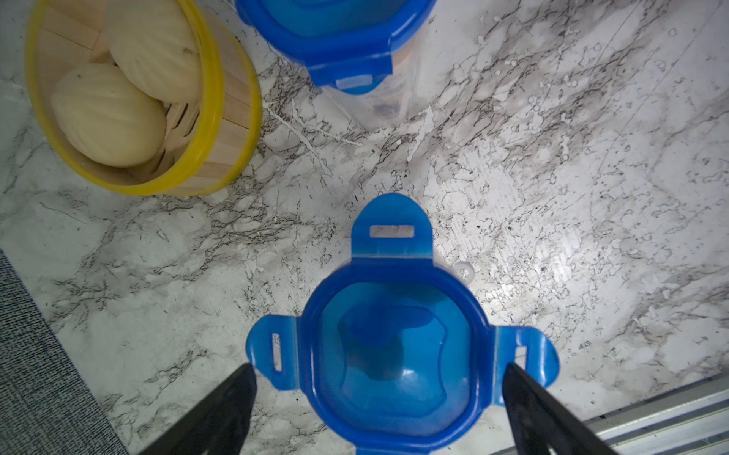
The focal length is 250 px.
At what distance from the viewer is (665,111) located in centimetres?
20.3

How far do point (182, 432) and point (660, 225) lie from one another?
33.4 cm

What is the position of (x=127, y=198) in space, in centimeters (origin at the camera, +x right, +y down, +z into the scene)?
(-25.9, -3.2, 26.8)

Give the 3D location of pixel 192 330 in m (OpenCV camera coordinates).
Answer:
(-0.199, 0.103, 0.281)

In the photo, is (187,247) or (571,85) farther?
(187,247)

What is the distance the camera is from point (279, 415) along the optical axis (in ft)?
0.94

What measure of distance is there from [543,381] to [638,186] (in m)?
0.22

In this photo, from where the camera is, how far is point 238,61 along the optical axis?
8.29 inches

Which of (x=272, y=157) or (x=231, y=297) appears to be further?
(x=231, y=297)

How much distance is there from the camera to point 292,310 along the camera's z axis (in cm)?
26.4

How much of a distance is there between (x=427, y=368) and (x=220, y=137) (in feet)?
0.70

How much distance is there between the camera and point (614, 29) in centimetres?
19.9

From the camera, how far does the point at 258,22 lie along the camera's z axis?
96 mm

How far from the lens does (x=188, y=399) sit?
296mm

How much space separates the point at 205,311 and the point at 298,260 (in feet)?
0.40

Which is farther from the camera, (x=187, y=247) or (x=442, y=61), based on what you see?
(x=187, y=247)

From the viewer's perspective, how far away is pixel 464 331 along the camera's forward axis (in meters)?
0.10

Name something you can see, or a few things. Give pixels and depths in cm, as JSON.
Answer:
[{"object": "blue four-tab clip lid", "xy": [394, 335], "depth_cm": 9.8}]
